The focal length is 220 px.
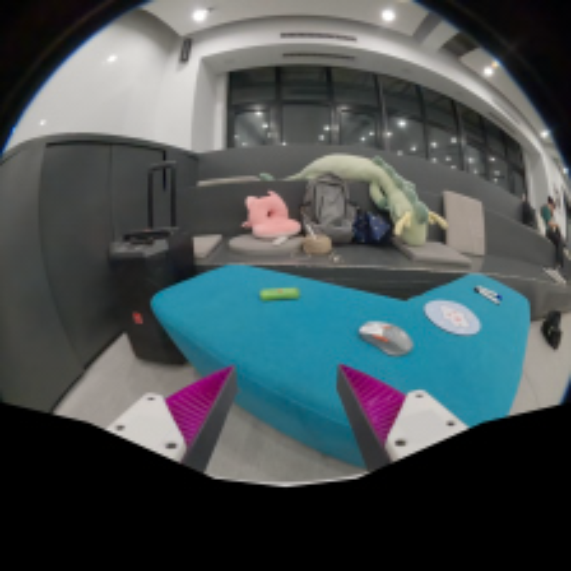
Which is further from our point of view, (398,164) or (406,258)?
(398,164)

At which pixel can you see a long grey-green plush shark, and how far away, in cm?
(375, 179), 124.6 cm

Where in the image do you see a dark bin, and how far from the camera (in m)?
(146, 276), 0.674 m

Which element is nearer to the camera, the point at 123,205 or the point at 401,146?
the point at 123,205

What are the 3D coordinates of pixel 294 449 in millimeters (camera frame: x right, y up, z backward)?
(28, -532, -571)

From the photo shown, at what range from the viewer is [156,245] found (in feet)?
2.262

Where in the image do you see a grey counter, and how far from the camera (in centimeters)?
(286, 261), 101.5 centimeters

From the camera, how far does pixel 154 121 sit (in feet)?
4.864

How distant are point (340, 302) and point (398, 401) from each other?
0.546 meters

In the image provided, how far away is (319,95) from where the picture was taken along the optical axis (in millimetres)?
2130

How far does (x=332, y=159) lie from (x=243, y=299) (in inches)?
50.80

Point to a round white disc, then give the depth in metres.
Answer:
(452, 317), 0.496 metres

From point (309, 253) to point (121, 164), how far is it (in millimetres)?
1207

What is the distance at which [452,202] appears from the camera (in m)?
1.228

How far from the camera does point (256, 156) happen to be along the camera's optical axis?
176.0cm

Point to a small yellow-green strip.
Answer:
[279, 294]

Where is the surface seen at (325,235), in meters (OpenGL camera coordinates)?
(0.222, 0.277, -1.237)

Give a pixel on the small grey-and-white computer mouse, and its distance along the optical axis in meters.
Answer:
(386,337), 0.412 meters

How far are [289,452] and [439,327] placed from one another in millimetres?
581

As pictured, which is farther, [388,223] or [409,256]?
[388,223]

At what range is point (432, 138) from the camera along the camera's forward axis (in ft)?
7.095

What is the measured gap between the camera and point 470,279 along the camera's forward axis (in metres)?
0.787

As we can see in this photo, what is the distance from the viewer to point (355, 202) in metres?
1.292
